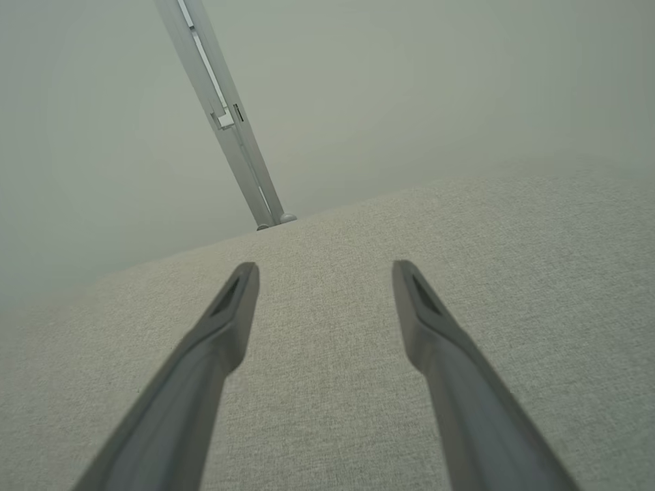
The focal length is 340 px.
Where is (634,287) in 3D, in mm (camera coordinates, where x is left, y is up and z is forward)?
(-215, -29, 238)

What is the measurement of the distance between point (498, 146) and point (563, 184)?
400mm

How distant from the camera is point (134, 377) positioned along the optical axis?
284mm

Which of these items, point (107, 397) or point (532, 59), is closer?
point (107, 397)

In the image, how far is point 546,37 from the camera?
0.620 meters

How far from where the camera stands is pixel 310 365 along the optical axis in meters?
0.249

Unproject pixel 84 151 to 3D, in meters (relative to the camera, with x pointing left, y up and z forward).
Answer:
(0.522, 0.204, 0.694)

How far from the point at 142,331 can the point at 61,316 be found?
17.6 centimetres

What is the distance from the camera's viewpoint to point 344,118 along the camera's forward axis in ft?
2.267

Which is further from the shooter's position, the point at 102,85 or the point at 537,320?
the point at 102,85

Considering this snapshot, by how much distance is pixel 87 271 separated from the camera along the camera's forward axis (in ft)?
2.807

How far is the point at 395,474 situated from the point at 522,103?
0.736 m

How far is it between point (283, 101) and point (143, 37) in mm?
278

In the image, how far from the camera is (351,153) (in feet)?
2.392

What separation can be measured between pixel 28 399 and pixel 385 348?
338 millimetres

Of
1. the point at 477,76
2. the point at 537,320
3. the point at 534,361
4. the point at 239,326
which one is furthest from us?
the point at 477,76

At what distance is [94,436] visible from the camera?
0.245 meters

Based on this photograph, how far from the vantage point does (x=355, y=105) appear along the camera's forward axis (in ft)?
2.225

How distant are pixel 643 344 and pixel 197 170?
0.742 metres

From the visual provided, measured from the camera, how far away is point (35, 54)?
1.948 feet

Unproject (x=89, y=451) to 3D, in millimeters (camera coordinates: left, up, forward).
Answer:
(176, -153, 235)

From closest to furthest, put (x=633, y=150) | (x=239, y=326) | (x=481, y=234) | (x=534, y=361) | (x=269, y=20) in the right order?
(x=239, y=326), (x=534, y=361), (x=481, y=234), (x=269, y=20), (x=633, y=150)
